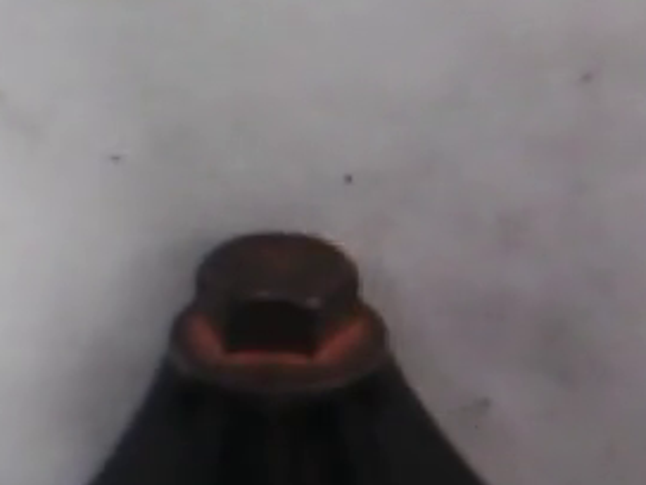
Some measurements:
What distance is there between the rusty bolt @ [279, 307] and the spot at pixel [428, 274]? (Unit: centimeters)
2.1 centimetres.
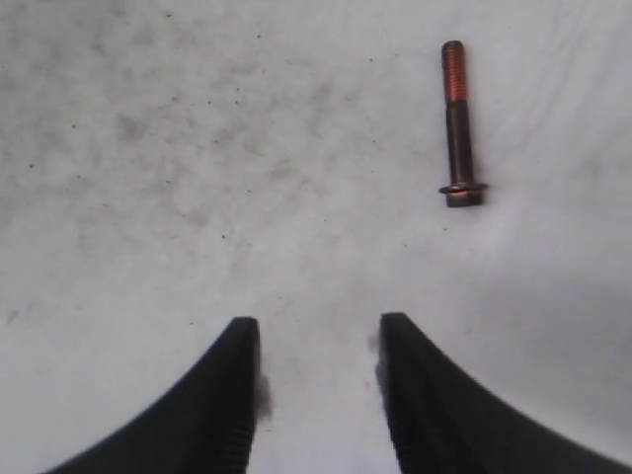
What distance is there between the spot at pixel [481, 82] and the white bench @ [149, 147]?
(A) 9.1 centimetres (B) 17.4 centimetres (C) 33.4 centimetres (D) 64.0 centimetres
B
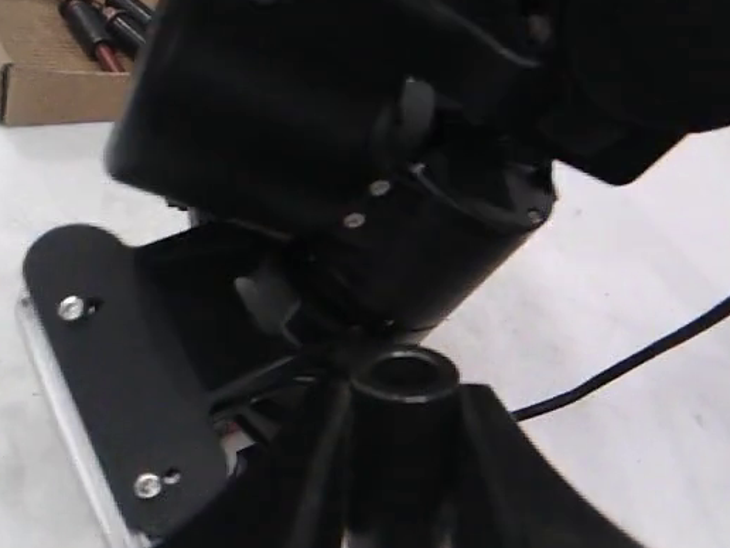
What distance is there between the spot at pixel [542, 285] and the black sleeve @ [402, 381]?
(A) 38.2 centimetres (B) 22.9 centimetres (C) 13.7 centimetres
A
